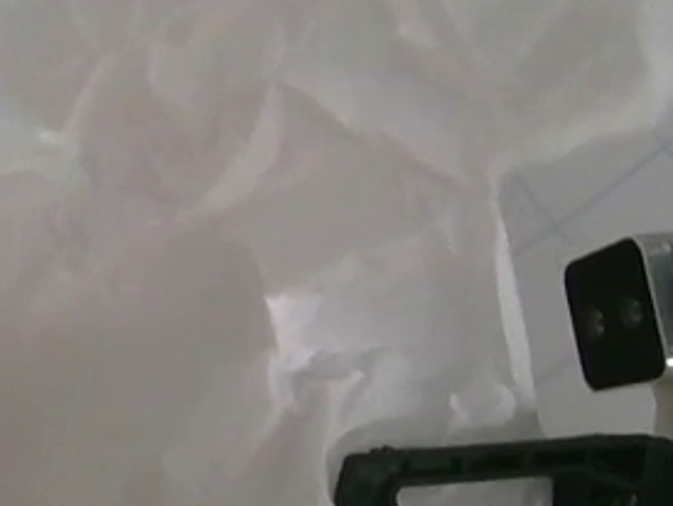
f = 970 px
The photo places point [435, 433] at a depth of 27cm.
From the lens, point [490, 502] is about 26cm away.
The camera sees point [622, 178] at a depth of 64cm.
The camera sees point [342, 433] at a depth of 26cm.
